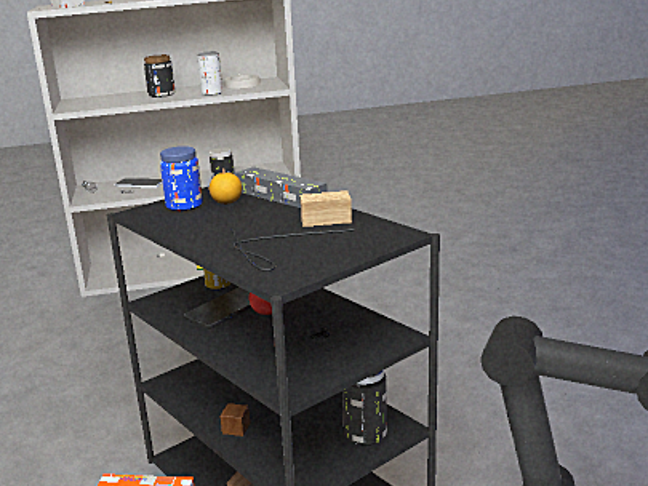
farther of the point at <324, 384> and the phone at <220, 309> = The phone at <220, 309>
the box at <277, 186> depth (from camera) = 140 centimeters
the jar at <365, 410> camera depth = 129 centimeters
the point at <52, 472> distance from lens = 158 centimeters
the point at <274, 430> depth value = 137 centimeters
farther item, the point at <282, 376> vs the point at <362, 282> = The point at <362, 282>
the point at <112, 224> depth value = 140 centimeters
